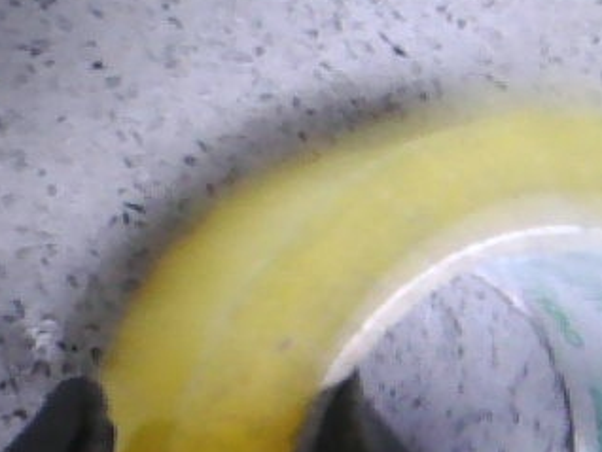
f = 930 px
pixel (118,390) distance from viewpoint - 13.8 cm
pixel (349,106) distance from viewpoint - 16.4 cm
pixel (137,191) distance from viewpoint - 14.8 cm
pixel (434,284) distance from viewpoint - 12.3 cm
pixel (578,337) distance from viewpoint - 17.3 cm
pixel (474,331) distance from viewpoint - 17.1 cm
